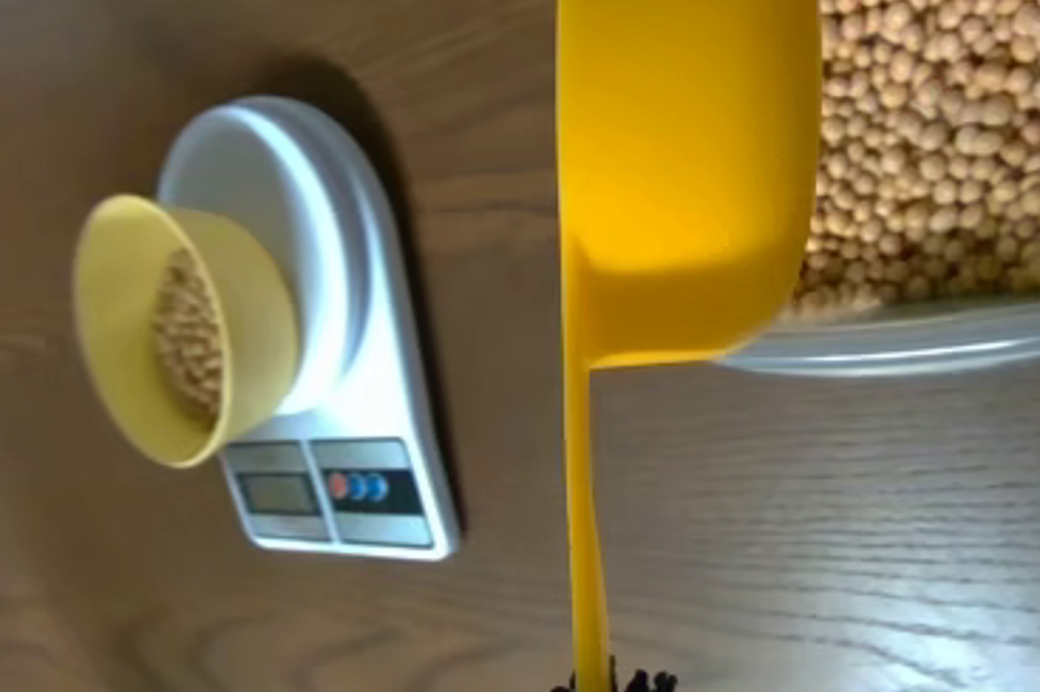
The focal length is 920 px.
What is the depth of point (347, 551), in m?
0.465
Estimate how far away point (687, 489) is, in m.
0.360
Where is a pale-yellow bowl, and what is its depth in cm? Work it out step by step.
Position in the image: (171, 438)
Edges: (120, 195), (239, 434)
Size in pixels = √((239 − 120)² + (434 − 195)²) = 267 px
Real size ≈ 11.9 cm
Depth = focal length × real size / size in pixels = 920 × 11.9 / 267 = 41.0 cm
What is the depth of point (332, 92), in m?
0.419
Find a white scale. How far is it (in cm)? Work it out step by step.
Position in the image: (335, 469)
Edges: (250, 97), (357, 553)
Size in pixels = √((357 − 250)² + (553 − 97)²) = 468 px
Real size ≈ 21.7 cm
Depth = focal length × real size / size in pixels = 920 × 21.7 / 468 = 42.7 cm
